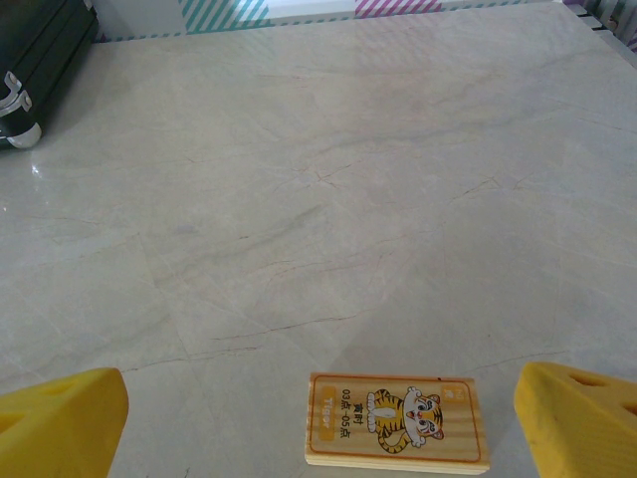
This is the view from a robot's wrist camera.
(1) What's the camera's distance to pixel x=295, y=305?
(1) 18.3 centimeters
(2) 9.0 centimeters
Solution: 1
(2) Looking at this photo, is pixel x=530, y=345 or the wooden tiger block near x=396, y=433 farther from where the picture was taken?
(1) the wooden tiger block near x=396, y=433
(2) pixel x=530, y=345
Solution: 2
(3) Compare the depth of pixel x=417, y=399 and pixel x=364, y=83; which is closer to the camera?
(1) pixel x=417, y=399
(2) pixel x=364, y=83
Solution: 1
